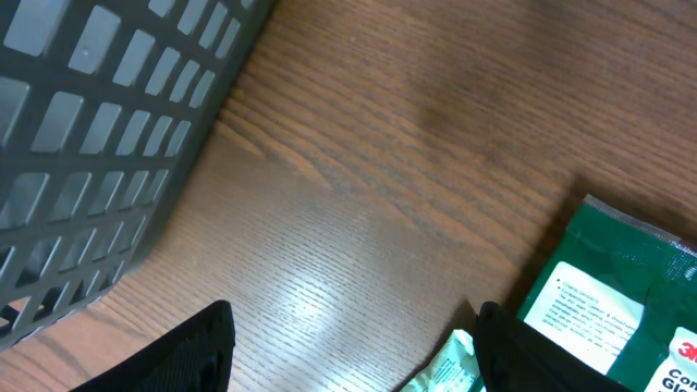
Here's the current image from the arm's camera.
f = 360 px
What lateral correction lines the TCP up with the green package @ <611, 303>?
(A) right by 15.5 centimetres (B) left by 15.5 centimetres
(A) right by 15.5 centimetres
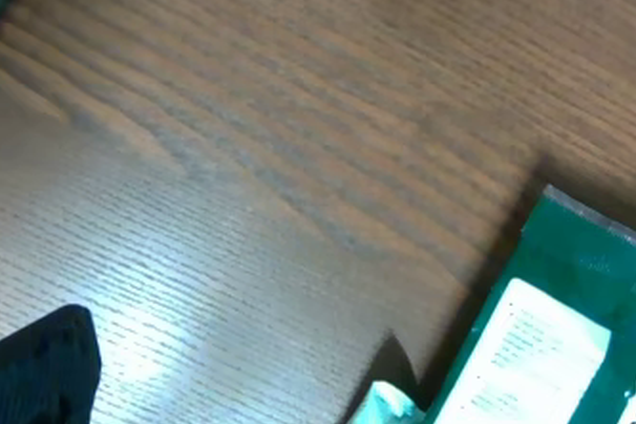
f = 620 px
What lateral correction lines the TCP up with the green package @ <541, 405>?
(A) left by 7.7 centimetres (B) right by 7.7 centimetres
(B) right by 7.7 centimetres
